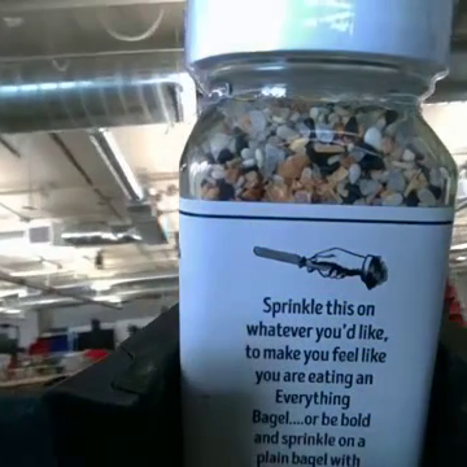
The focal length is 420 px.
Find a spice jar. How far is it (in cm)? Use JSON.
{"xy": [319, 169], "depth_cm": 5.7}
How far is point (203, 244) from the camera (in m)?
0.061
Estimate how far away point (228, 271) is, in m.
0.060
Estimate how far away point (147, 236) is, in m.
4.521
